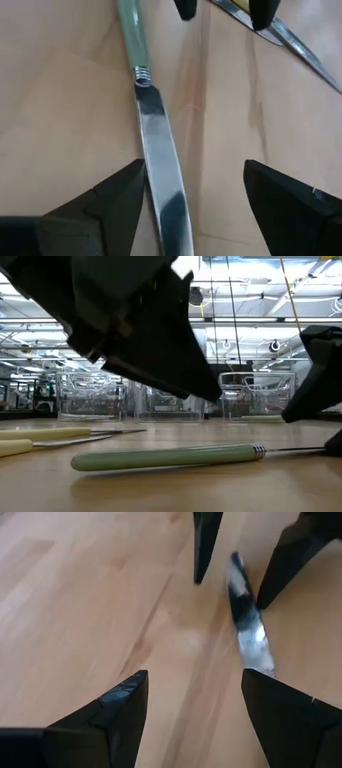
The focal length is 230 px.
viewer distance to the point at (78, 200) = 6.6cm
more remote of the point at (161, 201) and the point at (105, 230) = the point at (161, 201)
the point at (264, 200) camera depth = 8.6cm
